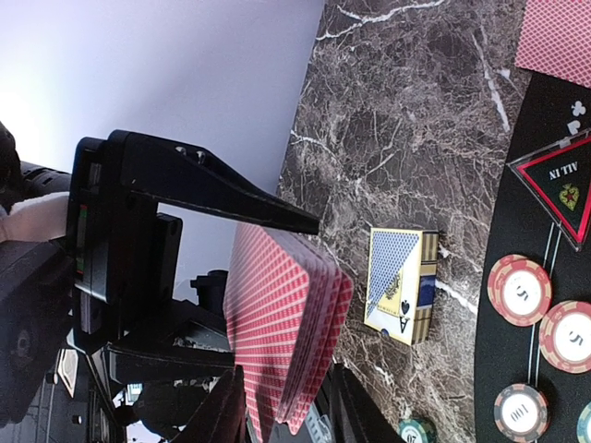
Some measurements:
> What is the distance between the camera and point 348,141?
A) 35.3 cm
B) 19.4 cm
A
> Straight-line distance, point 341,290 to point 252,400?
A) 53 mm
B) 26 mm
A
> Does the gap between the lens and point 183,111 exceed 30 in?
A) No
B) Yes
A
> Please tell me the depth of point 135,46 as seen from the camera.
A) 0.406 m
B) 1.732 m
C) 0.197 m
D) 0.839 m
A
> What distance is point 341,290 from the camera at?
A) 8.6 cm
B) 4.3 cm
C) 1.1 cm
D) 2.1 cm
A
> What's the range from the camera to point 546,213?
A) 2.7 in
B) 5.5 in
B
